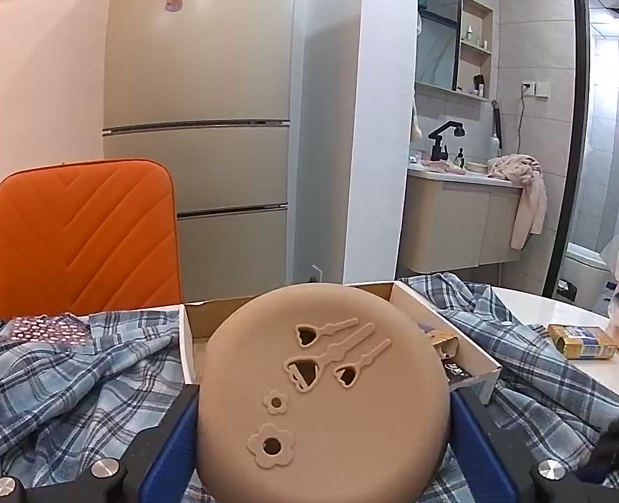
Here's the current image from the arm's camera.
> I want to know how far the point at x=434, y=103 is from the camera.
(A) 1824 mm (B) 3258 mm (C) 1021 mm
(A)
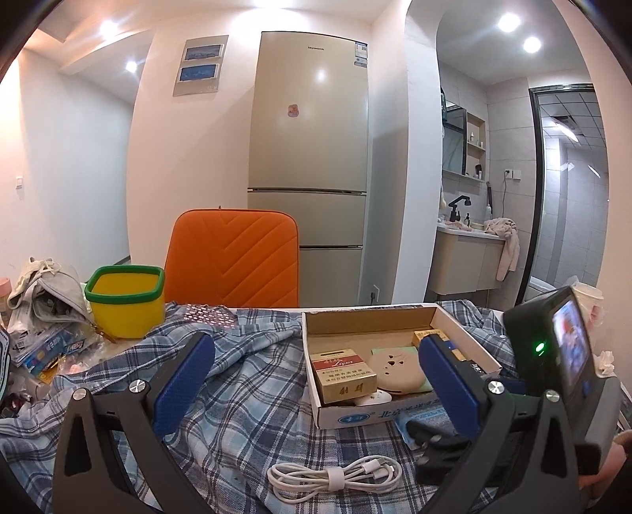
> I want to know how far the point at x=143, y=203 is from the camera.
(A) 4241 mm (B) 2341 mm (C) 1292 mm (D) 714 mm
(C)
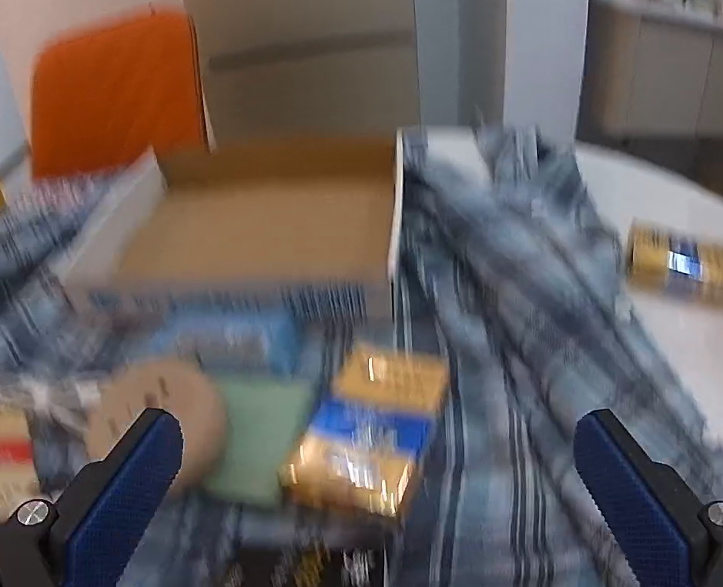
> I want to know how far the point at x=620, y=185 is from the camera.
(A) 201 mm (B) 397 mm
(B)
